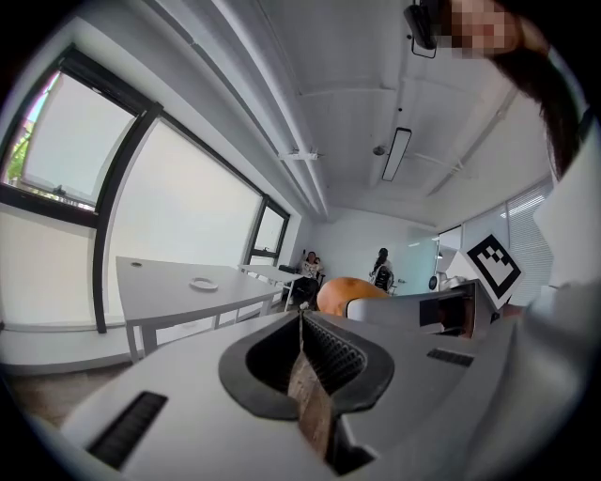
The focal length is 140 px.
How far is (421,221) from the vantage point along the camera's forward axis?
295.2 centimetres

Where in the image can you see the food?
[345,293]

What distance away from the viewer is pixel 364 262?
10.413 ft

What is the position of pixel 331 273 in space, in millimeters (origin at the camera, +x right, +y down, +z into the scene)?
(744, 814, 3325)

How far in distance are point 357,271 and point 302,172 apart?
8.400 ft

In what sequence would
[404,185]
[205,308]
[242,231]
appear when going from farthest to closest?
[404,185], [242,231], [205,308]

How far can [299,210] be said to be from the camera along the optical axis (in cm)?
265.4

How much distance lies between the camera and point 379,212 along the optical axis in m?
3.301

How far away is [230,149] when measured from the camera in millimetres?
1072

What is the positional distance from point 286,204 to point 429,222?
3.549m

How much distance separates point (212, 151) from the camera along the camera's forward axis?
3.629 ft

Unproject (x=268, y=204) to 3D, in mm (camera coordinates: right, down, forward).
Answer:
(-516, -562, 2155)

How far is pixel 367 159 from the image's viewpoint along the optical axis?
2.557 metres

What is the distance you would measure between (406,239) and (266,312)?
3508 millimetres

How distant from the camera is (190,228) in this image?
117.2 centimetres

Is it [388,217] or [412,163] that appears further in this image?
[388,217]

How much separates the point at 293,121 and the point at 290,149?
0.400 metres

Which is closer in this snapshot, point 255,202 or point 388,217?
point 255,202
